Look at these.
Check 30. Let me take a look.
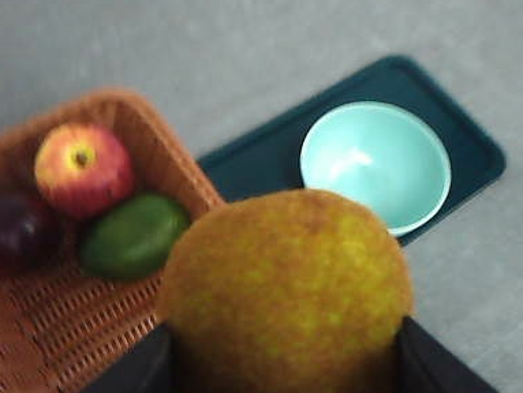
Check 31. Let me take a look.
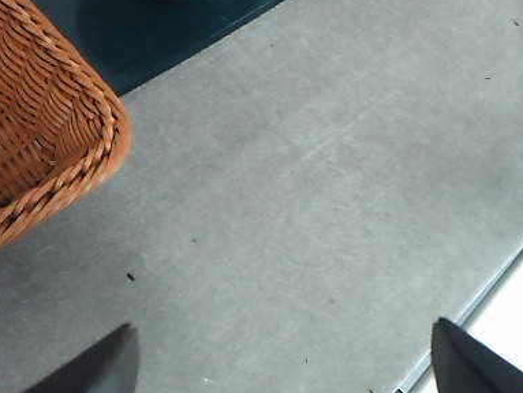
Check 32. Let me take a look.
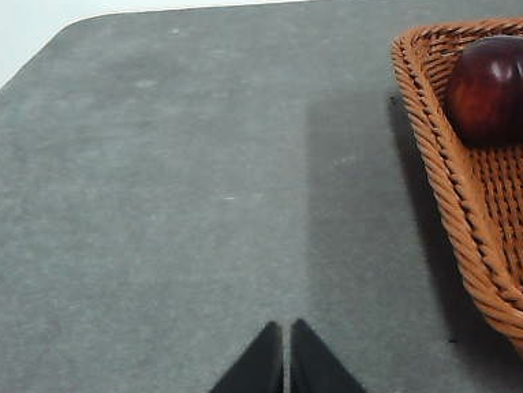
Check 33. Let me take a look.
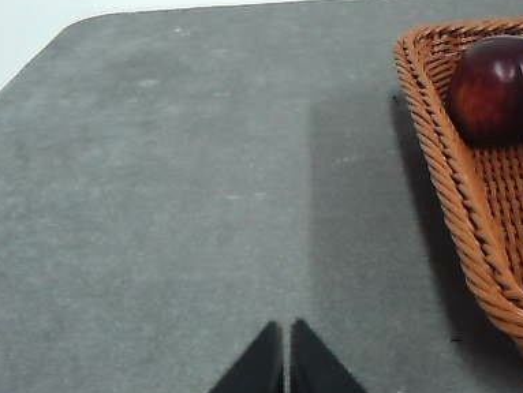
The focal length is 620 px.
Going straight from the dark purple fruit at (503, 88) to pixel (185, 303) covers 21 cm.
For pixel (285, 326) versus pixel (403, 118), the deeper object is pixel (403, 118).
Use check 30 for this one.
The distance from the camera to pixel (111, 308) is 47 cm.
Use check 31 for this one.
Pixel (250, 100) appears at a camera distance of 43 cm.
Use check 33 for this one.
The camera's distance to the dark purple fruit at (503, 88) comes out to 35 cm.
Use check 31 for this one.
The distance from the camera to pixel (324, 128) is 43 cm.
